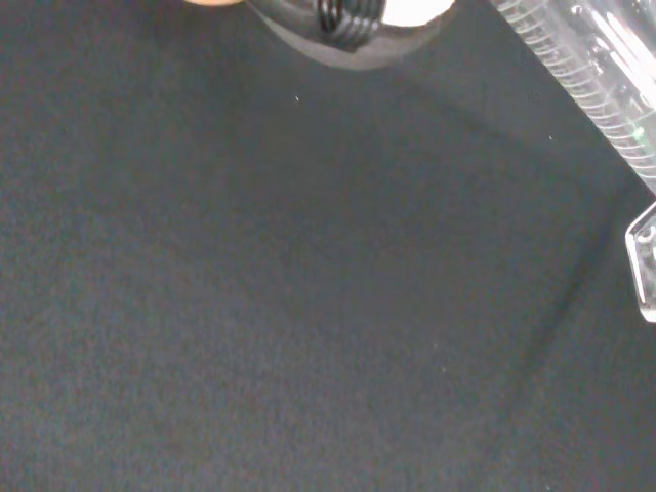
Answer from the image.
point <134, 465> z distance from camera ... 299mm
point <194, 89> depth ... 286mm
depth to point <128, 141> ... 285mm
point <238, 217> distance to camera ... 294mm
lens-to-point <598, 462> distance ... 325mm
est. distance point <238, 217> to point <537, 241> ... 147mm
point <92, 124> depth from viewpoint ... 283mm
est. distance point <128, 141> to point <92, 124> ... 17mm
